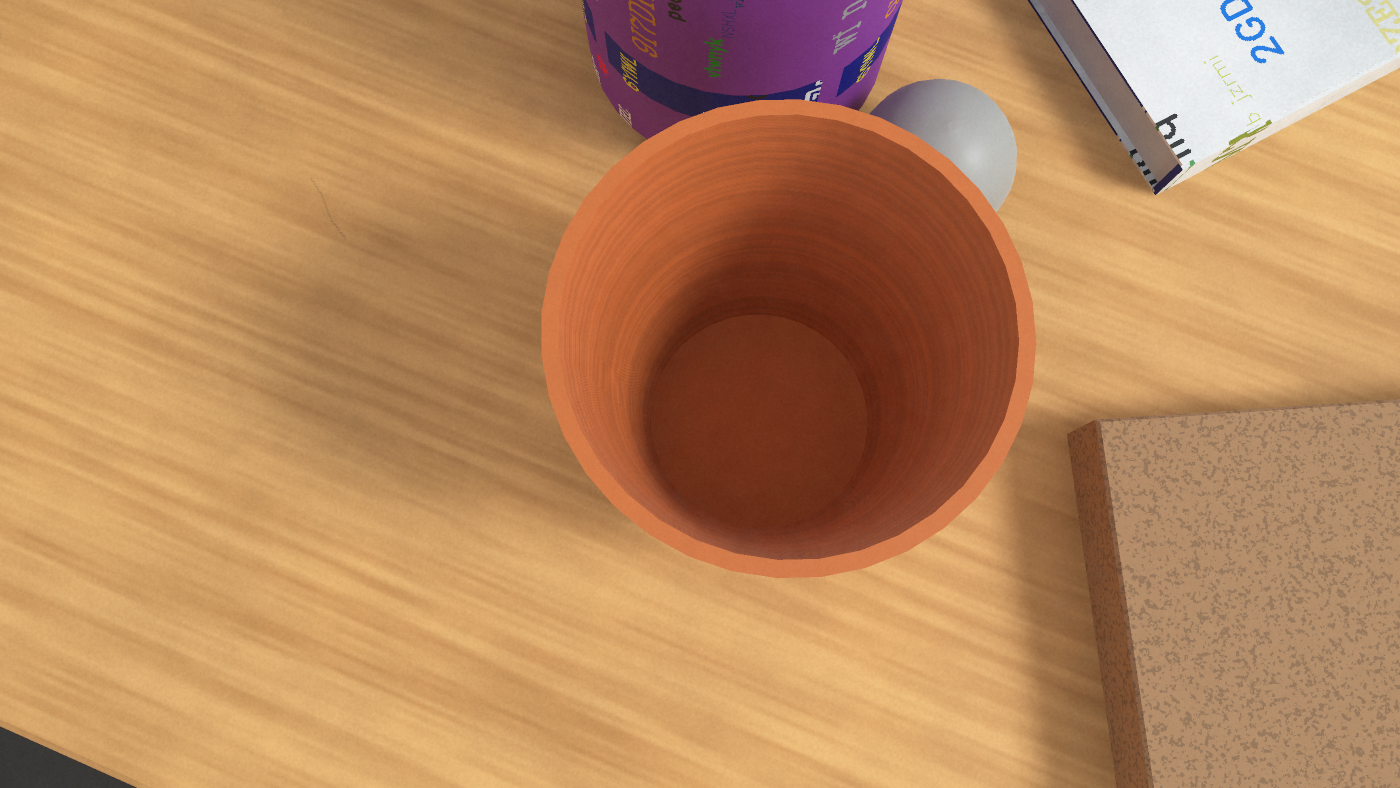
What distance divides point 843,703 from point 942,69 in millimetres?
170

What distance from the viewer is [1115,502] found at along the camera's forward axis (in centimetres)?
25.4

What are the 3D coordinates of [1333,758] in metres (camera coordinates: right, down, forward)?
(0.140, 0.081, 0.242)

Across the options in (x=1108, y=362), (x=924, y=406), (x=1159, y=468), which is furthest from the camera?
(x=1108, y=362)

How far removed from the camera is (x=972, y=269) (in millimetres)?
205

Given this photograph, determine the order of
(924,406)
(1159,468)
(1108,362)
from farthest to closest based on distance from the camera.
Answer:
1. (1108,362)
2. (1159,468)
3. (924,406)

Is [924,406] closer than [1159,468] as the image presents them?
Yes

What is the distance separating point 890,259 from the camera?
0.230 metres

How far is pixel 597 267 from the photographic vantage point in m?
0.208

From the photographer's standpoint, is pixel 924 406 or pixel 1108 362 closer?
pixel 924 406

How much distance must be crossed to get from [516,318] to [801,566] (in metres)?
0.130

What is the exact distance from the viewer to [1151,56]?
281 mm

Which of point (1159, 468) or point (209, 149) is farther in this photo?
point (209, 149)

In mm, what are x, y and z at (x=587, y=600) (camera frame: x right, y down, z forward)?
(-28, 51, 270)

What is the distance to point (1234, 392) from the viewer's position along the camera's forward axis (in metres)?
0.282

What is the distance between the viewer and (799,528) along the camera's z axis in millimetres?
250

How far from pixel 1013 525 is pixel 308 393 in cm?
18.1

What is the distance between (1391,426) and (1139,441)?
0.060 meters

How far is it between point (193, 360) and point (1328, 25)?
0.305 meters

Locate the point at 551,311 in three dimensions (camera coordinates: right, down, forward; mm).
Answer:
(-26, -14, 191)

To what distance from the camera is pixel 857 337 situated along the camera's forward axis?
0.266 metres

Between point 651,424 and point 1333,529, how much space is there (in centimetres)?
16.2

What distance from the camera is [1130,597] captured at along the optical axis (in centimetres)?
24.9
